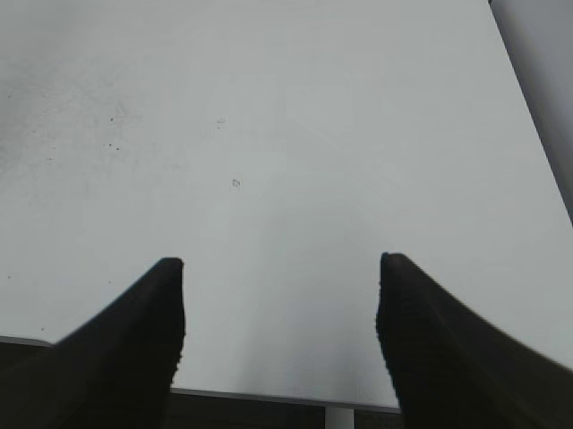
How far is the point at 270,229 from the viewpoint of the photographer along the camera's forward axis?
0.385m

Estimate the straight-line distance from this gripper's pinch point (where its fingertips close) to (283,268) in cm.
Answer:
24.5

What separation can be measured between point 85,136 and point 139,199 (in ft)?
0.326

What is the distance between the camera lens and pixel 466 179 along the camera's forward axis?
43.4 cm

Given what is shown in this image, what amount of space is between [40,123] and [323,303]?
330 millimetres

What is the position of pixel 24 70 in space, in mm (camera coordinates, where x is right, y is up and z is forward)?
(-290, 141, 486)

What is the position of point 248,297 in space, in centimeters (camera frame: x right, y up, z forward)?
(-3.2, -7.8, 34.7)

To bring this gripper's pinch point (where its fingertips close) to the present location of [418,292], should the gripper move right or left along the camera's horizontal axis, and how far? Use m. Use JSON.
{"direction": "right", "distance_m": 0.029}

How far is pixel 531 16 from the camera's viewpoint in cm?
58.2

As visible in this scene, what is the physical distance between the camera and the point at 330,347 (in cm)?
32.9

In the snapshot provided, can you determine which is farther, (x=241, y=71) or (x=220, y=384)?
(x=241, y=71)

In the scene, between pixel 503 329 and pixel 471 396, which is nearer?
pixel 471 396

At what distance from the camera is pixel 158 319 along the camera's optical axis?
0.097 m

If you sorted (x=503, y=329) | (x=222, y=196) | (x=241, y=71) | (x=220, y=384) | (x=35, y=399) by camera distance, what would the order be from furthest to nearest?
(x=241, y=71) > (x=222, y=196) > (x=503, y=329) > (x=220, y=384) > (x=35, y=399)

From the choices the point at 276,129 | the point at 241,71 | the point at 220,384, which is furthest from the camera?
the point at 241,71

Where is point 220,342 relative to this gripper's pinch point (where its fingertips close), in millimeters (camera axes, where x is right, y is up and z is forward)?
(-49, -81, 204)

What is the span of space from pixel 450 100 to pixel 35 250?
442mm

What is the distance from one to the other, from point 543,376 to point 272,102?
43.9 cm

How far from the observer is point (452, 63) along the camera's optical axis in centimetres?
54.2

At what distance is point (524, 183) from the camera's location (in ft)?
1.428

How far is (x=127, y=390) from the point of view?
80 millimetres

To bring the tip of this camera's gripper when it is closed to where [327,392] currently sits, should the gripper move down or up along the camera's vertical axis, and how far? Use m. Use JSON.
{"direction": "down", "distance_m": 0.111}

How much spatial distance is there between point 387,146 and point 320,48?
17.1 cm

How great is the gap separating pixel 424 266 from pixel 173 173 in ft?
0.793

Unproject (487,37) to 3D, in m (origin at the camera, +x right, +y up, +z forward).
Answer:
(0.260, 0.211, 0.579)

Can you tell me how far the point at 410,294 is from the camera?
9.5cm

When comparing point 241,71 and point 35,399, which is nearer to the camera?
point 35,399
